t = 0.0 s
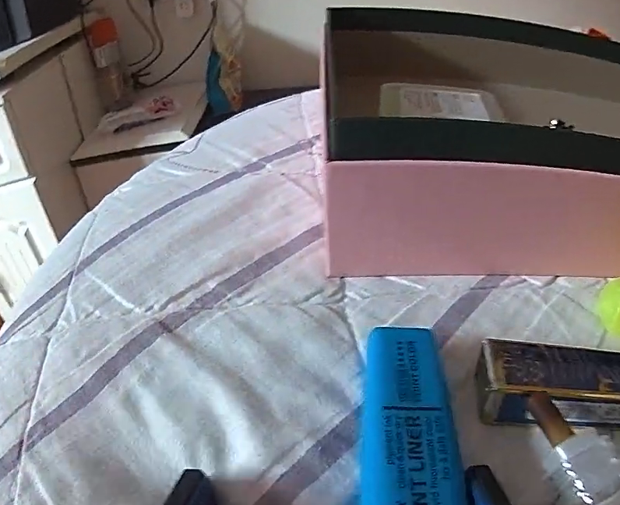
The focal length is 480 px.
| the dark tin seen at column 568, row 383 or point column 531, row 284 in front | dark tin seen at column 568, row 383 |
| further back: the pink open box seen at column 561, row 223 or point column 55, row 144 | point column 55, row 144 |
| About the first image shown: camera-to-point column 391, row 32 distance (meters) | 0.321 |
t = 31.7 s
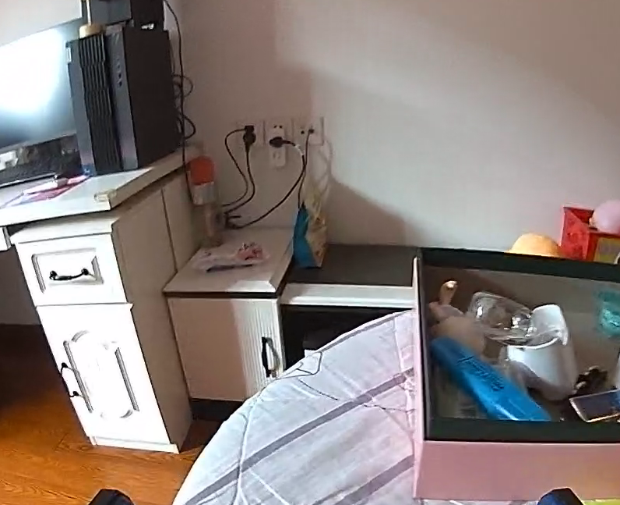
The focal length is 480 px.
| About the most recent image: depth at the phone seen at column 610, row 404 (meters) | 0.253 |
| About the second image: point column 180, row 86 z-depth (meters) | 1.330 |
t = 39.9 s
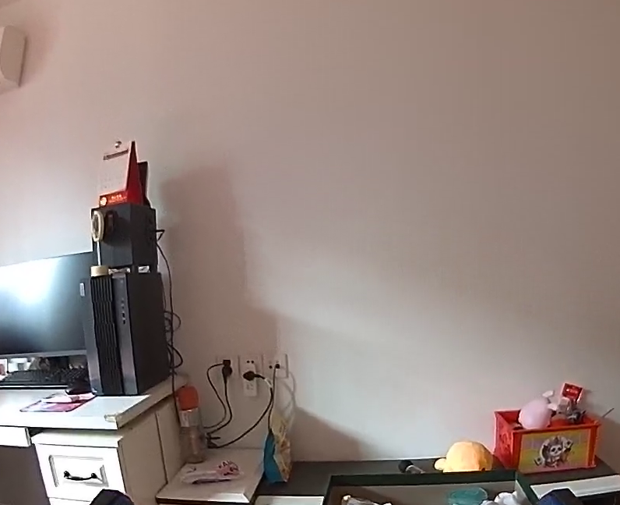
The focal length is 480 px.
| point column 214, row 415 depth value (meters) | 1.565 |
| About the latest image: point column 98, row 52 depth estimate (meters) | 1.766 |
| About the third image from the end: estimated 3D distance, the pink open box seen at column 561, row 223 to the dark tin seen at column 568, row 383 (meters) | 0.063 |
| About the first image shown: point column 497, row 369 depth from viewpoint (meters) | 0.116 |
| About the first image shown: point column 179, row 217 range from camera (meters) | 0.200 |
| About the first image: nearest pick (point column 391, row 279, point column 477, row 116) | point column 391, row 279 |
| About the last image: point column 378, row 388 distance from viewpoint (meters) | 1.542 |
